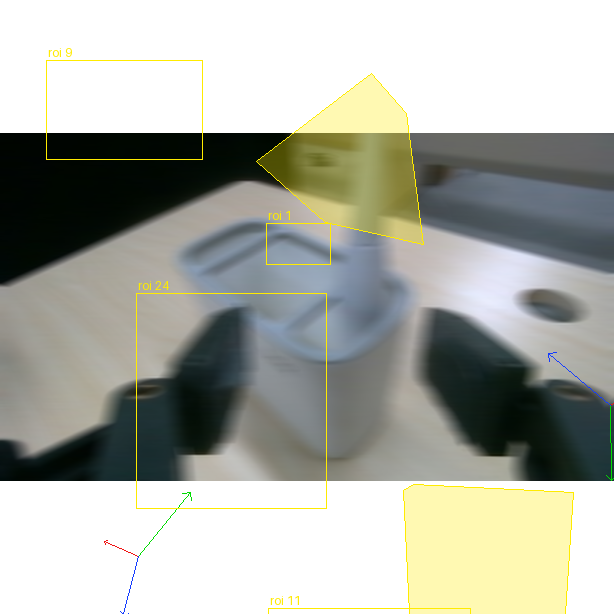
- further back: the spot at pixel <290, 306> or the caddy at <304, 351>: The spot at pixel <290, 306>
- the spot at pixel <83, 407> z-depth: 26cm
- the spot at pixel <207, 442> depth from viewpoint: 7cm
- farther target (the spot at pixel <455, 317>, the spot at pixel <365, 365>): The spot at pixel <365, 365>
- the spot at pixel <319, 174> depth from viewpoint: 209cm
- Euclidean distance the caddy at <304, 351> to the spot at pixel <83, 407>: 23cm
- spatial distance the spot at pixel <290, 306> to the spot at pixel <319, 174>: 203cm
